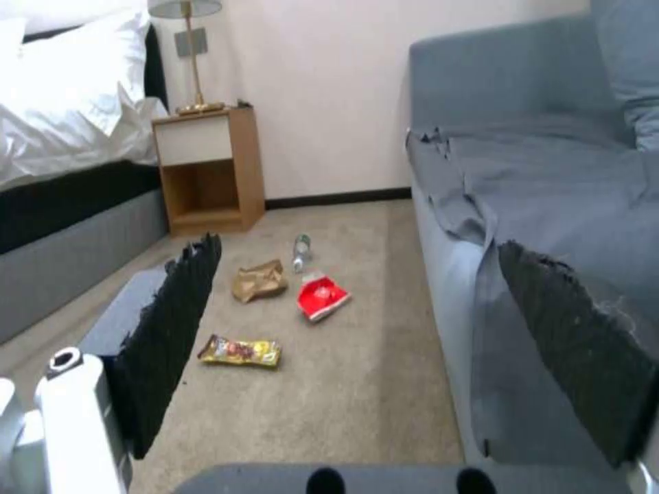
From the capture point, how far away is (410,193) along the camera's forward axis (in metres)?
1.79

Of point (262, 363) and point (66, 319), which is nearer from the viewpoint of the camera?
point (262, 363)

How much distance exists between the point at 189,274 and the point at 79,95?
1.51 meters

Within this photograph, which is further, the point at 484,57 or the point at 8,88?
the point at 484,57

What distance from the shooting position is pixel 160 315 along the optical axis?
86 millimetres

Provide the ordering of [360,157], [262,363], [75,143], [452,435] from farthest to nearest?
[360,157]
[75,143]
[262,363]
[452,435]

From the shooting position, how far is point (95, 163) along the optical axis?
1285 mm

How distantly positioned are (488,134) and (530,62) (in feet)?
2.62

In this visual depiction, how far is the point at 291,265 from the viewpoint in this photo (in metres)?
1.23

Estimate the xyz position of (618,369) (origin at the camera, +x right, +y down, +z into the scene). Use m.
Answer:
(0.064, 0.020, 0.074)

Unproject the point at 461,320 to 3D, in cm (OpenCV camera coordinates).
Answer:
(13.0, 5.4, 33.0)

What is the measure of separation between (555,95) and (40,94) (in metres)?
1.94

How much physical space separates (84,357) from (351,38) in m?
1.78

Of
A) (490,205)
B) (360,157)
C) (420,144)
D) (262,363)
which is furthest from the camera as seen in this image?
(360,157)

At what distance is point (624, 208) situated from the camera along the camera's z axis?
1.132 ft

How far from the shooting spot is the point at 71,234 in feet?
3.91

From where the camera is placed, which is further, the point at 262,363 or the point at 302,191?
the point at 302,191

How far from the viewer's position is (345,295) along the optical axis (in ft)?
3.20

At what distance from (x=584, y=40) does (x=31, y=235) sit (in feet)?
6.64

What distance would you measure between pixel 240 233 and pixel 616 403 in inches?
64.31

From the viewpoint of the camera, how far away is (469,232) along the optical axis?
36.0 cm

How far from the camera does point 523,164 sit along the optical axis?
0.56m

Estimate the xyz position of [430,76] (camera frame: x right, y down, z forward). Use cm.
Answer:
(45.5, -58.5, 150.9)
